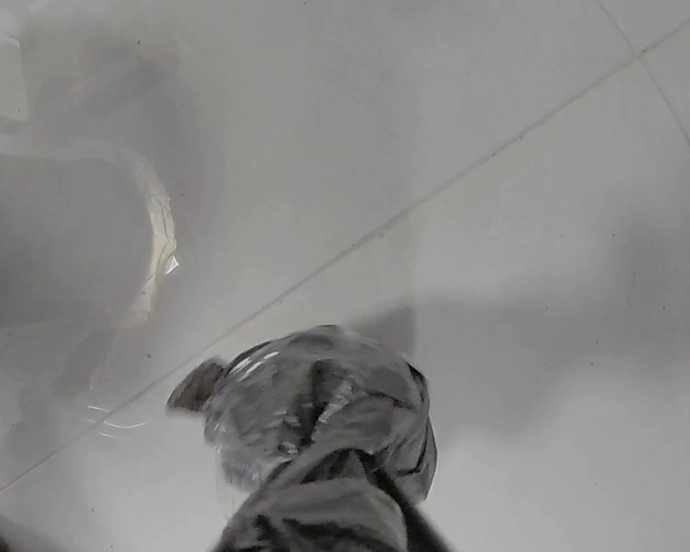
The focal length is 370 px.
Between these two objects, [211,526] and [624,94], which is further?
[211,526]

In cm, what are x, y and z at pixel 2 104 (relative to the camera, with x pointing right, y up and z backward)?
(-26.0, 13.2, -19.8)

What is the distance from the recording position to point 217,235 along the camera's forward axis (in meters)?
0.20

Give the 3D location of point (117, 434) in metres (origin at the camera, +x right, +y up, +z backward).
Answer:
(-0.154, -0.108, -0.213)

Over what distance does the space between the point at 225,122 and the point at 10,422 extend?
29.1 centimetres

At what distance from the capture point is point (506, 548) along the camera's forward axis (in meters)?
0.21

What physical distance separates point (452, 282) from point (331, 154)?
0.307 feet

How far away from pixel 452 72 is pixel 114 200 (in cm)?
21.1

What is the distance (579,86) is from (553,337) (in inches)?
5.71

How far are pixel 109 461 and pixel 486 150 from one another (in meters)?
0.32

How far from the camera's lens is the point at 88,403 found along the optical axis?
0.21 meters

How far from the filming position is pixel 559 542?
0.20 m

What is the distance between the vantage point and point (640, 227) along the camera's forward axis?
0.604 ft

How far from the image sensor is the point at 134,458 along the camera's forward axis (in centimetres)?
21.4

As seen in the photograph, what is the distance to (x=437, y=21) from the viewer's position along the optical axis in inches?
7.10

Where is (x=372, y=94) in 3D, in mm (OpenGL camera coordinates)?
(15, 97, -186)

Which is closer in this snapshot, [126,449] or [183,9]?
[183,9]

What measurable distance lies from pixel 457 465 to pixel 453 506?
31 mm

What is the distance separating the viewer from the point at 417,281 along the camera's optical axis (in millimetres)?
194

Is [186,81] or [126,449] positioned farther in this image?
[126,449]

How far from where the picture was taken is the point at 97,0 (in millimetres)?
188
